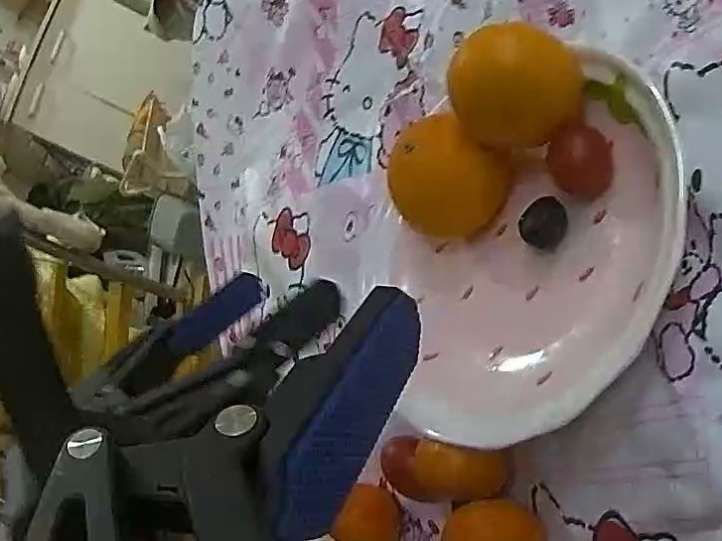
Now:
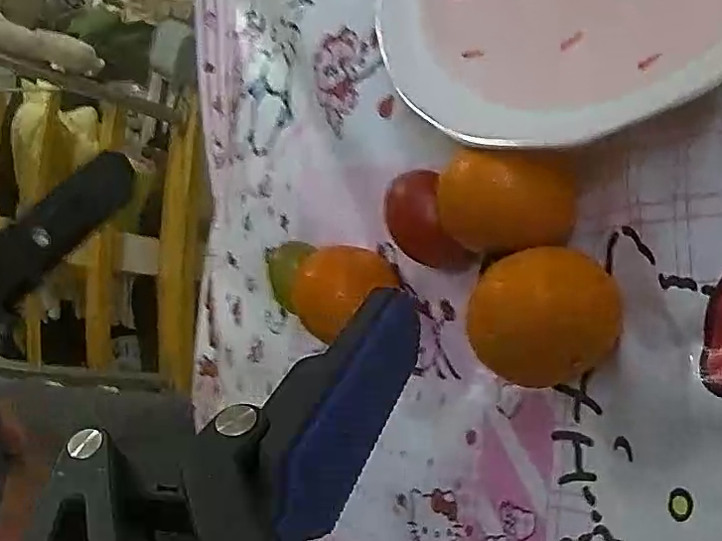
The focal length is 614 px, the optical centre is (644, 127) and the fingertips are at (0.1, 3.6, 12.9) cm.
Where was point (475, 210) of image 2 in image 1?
[440, 478]
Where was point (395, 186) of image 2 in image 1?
[387, 446]
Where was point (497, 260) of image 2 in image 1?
[460, 505]
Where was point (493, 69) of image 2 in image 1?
[444, 371]
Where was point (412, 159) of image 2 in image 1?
[398, 422]
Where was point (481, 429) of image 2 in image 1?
out of view
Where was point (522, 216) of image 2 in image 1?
[472, 484]
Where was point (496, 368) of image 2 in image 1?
out of view
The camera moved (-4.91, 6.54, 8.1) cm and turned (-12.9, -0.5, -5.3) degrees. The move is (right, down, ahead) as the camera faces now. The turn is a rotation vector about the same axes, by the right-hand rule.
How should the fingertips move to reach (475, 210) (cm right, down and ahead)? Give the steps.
Match in image 1: (440, 478)
Lens distortion: too large to triangulate
Estimated depth ~ 17.2 cm
Right of the camera ~ -4.9 cm
Down from the camera ~ 2.4 cm
Offset = (right, down, depth) - fingertips = (-4.9, 2.4, 17.2) - (0.1, 3.6, 12.9) = (-5.0, -1.2, 4.3) cm
Would closing now pinch that exact spot? no
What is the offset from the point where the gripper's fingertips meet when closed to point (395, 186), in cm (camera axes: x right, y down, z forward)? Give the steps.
Match in image 1: (387, 446)
Lens distortion: too large to triangulate
Estimated depth ~ 20.7 cm
Right of the camera ~ -8.9 cm
Down from the camera ~ 2.1 cm
Offset = (right, down, depth) - fingertips = (-8.9, 2.1, 20.7) - (0.1, 3.6, 12.9) = (-9.0, -1.5, 7.8) cm
Would closing now pinch that exact spot? no
